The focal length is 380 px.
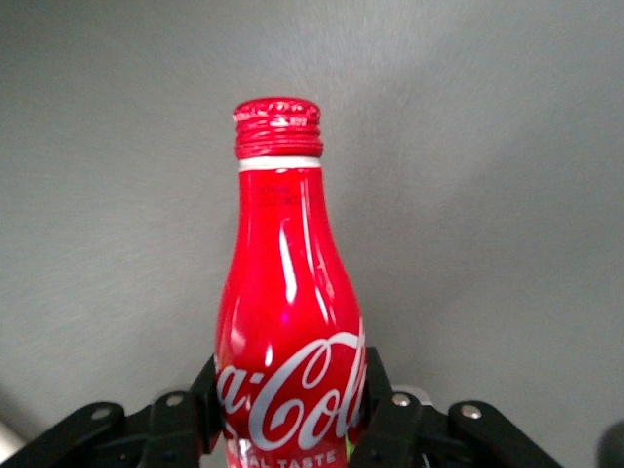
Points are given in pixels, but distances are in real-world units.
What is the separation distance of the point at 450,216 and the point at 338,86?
0.294 feet

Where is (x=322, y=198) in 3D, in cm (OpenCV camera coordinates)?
(0.3, -1.1, 12.0)

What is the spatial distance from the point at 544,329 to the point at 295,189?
6.95 inches

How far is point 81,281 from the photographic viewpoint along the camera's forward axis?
19.9cm

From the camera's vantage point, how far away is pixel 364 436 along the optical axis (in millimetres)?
81

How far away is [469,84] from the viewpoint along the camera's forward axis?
195 millimetres

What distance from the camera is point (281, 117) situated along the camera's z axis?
4.34 inches

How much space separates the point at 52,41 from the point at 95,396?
0.604ft

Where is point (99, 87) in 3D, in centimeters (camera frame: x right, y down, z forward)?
(-10.7, -7.4, 19.1)

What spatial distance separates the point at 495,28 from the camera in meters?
0.193

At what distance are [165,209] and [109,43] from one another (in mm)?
86

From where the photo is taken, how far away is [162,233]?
0.198m

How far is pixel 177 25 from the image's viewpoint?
0.189 m

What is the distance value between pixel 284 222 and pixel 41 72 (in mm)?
168

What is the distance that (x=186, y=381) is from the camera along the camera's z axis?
0.205 m

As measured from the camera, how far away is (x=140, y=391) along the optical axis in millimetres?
205

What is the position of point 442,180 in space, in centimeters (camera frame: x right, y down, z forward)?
(6.9, -2.8, 19.8)

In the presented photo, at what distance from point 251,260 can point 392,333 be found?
12.1 cm
